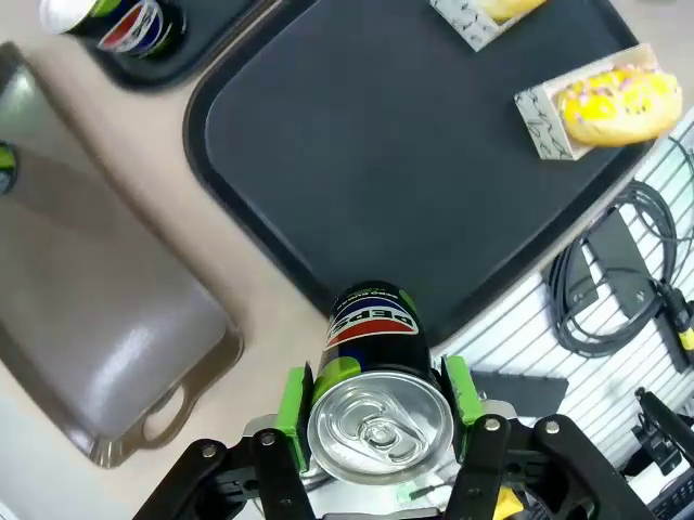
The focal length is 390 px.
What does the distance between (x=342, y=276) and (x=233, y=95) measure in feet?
0.53

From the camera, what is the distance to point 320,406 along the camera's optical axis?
12.7 centimetres

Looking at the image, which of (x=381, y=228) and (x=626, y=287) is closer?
(x=381, y=228)

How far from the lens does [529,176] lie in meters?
0.27

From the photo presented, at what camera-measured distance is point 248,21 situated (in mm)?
249

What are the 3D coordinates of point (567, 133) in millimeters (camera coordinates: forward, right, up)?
(214, 141, 84)

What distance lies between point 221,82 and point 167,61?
0.05 metres

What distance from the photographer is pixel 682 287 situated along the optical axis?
0.44m

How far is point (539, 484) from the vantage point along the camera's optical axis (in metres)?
0.09

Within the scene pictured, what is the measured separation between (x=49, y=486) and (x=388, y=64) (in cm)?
72.8

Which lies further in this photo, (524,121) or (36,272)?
(36,272)

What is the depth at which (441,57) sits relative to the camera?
253 millimetres

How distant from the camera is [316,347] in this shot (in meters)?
0.32

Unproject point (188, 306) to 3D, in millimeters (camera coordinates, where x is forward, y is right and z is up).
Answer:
(309, -132, -34)

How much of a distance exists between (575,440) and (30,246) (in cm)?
43.8

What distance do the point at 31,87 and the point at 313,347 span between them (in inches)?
14.50

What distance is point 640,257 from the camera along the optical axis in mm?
424

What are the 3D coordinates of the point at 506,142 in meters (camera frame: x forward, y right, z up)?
(0.267, 0.119, 0.092)

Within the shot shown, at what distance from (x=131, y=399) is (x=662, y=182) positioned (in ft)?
2.30

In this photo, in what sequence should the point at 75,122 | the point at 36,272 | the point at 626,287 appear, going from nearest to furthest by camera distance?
the point at 75,122
the point at 36,272
the point at 626,287

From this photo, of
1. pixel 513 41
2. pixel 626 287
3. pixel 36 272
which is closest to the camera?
pixel 513 41

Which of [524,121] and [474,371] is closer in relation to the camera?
[524,121]

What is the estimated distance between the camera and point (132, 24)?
184 millimetres
